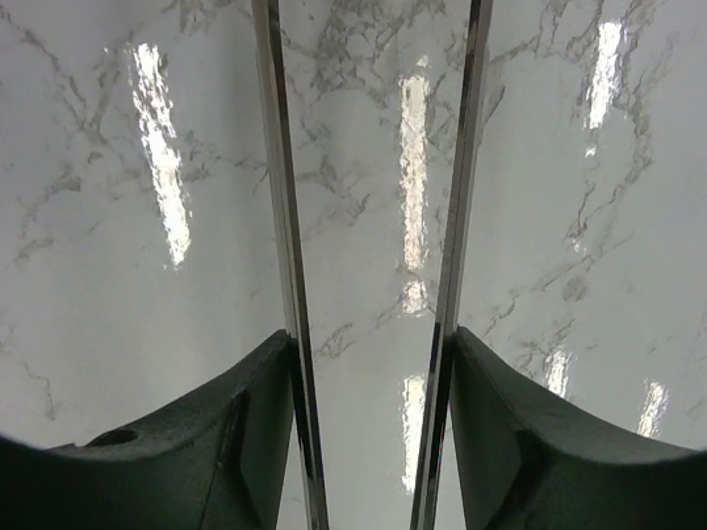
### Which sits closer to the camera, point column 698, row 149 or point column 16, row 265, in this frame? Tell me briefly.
It's point column 16, row 265.

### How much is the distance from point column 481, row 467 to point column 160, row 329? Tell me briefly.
Roughly 15.0 centimeters in a straight line.

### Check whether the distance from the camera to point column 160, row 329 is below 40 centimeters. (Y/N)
Y.

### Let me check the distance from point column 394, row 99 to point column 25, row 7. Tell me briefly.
About 11.8 centimeters.

